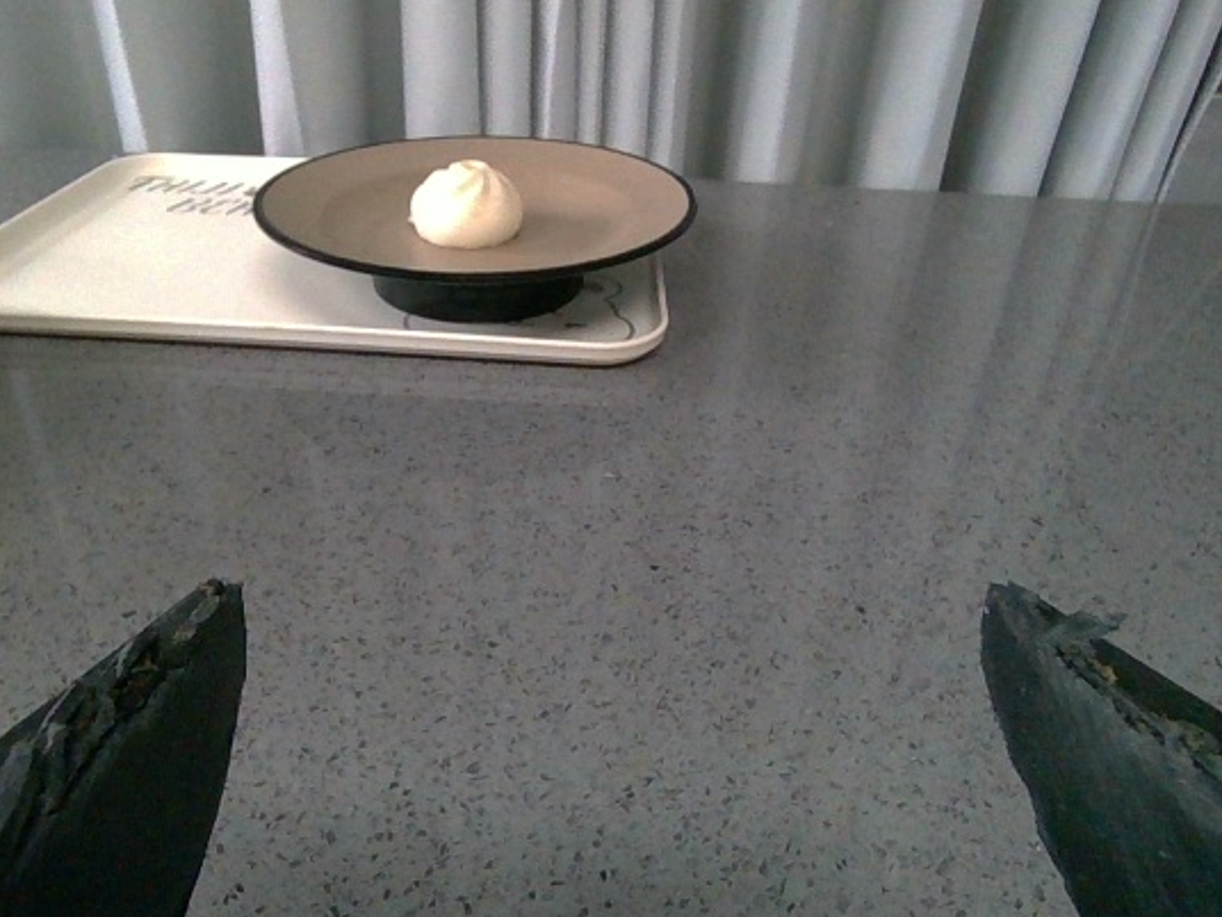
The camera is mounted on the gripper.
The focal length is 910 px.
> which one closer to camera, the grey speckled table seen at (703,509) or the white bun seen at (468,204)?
the grey speckled table
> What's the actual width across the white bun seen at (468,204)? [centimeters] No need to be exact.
approximately 6 centimeters
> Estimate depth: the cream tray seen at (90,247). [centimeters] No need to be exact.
approximately 54 centimeters
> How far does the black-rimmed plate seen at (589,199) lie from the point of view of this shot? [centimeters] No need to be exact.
approximately 52 centimeters
